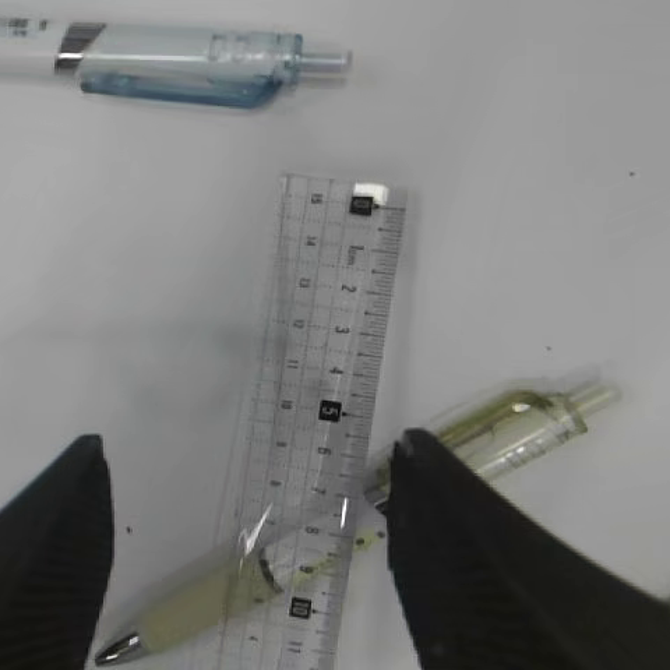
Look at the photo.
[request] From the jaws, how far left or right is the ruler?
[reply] right 0.7 inches
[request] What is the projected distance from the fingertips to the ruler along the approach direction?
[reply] around 1.8 inches
